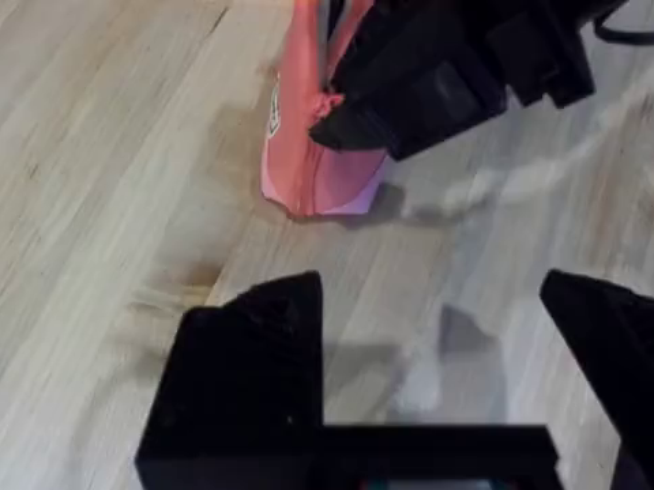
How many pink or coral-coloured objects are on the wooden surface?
There is one pink or coral-coloured object on the surface.
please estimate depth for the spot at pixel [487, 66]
I'd estimate 0.180 m.
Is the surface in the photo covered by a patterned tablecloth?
No, it's bare wood.
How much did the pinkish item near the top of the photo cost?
The photo can't show its price.
